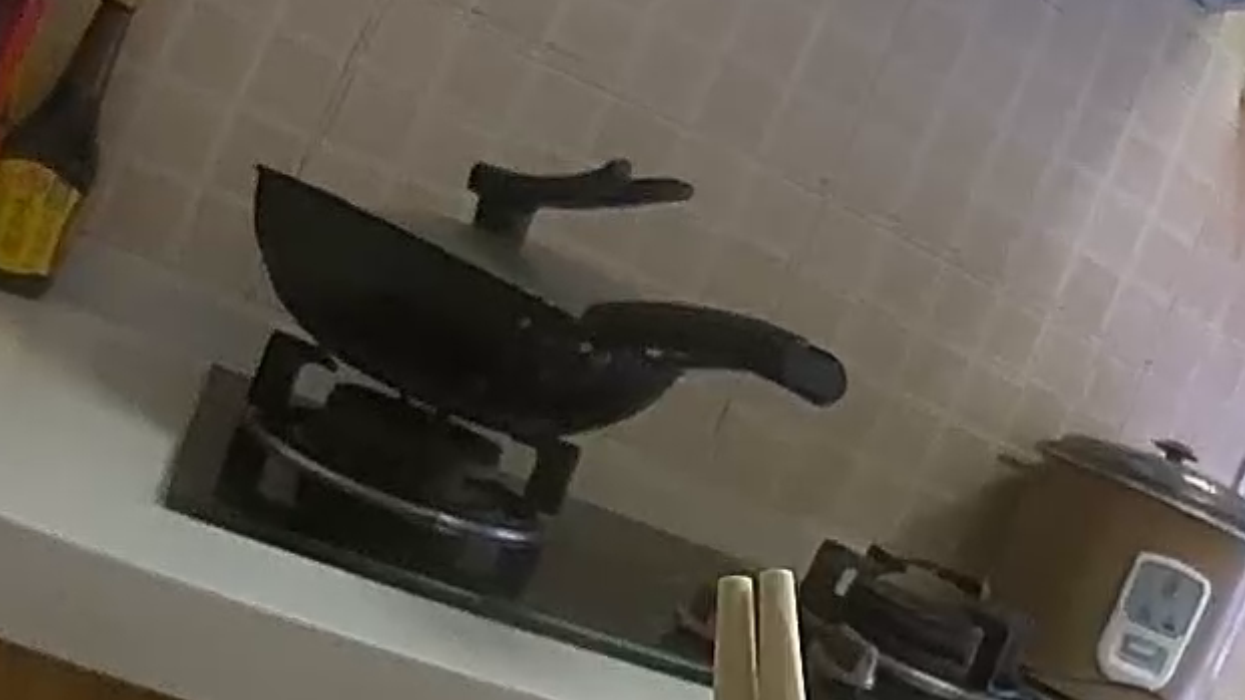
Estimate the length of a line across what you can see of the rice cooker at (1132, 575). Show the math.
Real size ≈ 26.3 cm
Edge pixels: (1006, 508), (1238, 631)
Size in pixels = √((1238 − 1006)² + (631 − 508)²) = 263 px
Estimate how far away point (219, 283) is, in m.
0.968
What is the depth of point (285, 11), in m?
0.929
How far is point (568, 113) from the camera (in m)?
1.050
